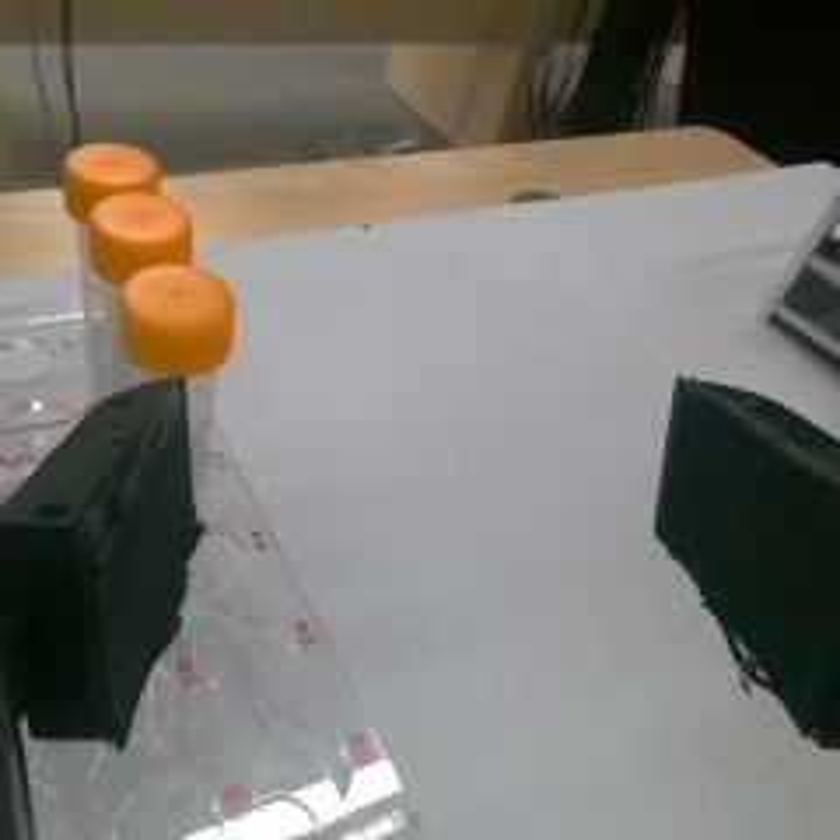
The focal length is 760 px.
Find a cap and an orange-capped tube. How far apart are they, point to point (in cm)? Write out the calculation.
Cap: at (176, 313), depth ≈ 13.6 cm
Orange-capped tube: at (134, 218), depth ≈ 15.4 cm
Offset in the image plane ≈ 2.5 cm
Depth offset = 15.4 - 13.6 = 1.8 cm
Distance = √(offset in the image plane² + depth offset²) = √(2.5² + 1.8²) = 3.1 cm
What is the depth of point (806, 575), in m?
0.077
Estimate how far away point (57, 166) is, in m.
1.642
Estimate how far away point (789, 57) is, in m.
1.182
